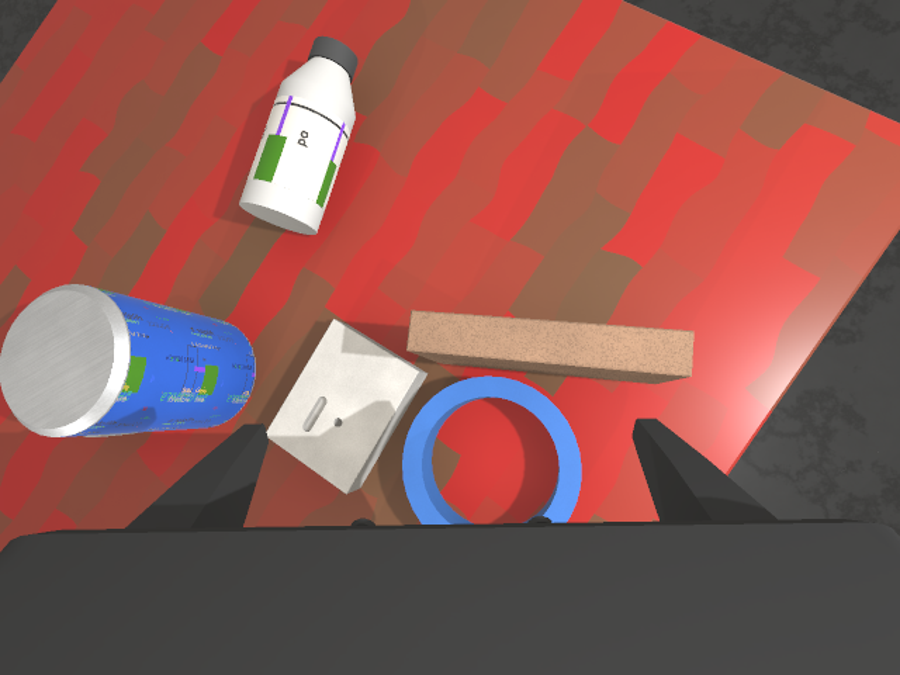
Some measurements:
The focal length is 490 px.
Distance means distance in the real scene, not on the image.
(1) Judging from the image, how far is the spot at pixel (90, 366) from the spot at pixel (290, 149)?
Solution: 0.16 m.
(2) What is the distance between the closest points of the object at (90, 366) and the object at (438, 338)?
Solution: 0.13 m.
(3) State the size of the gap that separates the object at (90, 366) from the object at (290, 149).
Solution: 0.07 m.
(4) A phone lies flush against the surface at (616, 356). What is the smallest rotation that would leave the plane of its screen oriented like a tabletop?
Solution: 0 degrees.
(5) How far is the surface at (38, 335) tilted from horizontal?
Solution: 0 degrees.
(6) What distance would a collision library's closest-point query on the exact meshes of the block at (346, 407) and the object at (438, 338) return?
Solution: 0.01 m.
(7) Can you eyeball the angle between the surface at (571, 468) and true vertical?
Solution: 90 degrees.
